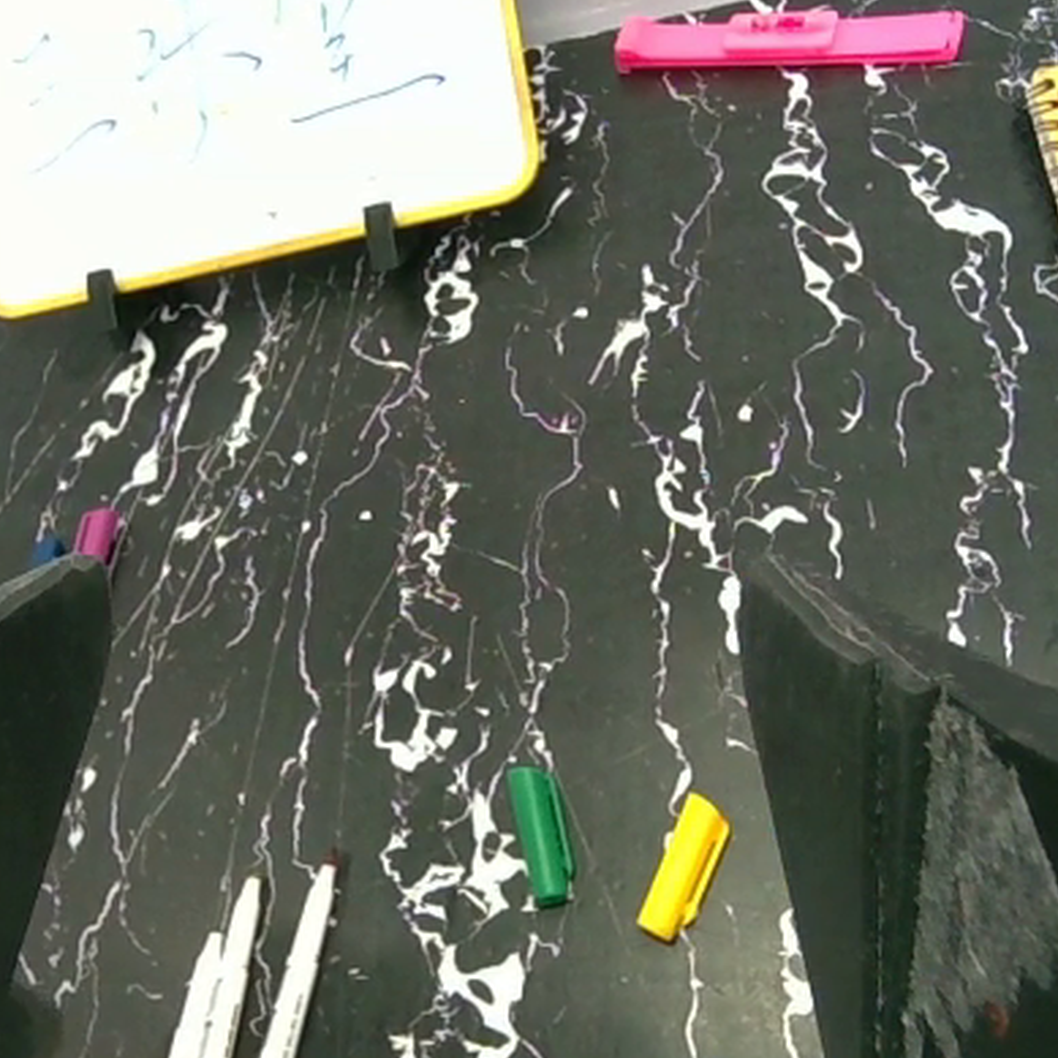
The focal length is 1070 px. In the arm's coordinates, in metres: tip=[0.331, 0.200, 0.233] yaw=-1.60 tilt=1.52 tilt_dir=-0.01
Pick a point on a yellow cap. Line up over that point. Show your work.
Yellow cap: pixel (684, 868)
Where the gripper would land: (694, 919)
Error right in the picture ≈ 0.000 m
Error up in the picture ≈ 0.013 m
Picture right, in the arm's axes = (cos(yaw), sin(yaw)) = (cos(-1.60), sin(-1.60)) = (-0.029, -1.000)
Picture up, in the arm's axes = (-sin(yaw), cos(yaw)) = (1.000, -0.029)
Move = error right * picture right + error up * picture up = 0.000 * (-0.029, -1.000) + 0.013 * (1.000, -0.029) = (0.013, 0.000) m
Goal = tip + move = (0.331, 0.200) + (0.013, 0.000) = (0.344, 0.200) m
Distance to move = sqrt(0.013^2 + 0.000^2) = 0.013 m
Lined up already (within 0.02 m)? 0.013 < 0.02, so yes
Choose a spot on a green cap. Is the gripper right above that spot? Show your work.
Green cap: pixel (539, 833)
Where the gripper would land: (694, 919)
Error right in the picture ≈ -0.044 m
Error up in the picture ≈ 0.029 m
Picture right, in the arm's axes = (cos(yaw), sin(yaw)) = (cos(-1.60), sin(-1.60)) = (-0.029, -1.000)
Picture up, in the arm's axes = (-sin(yaw), cos(yaw)) = (1.000, -0.029)
Move = error right * picture right + error up * picture up = -0.044 * (-0.029, -1.000) + 0.029 * (1.000, -0.029) = (0.030, 0.043) m
Goal = tip + move = (0.331, 0.200) + (0.030, 0.043) = (0.361, 0.243) m
Distance to move = sqrt(0.030^2 + 0.043^2) = 0.052 m
Lined up (within 0.02 m)? 0.052 >= 0.02, so no
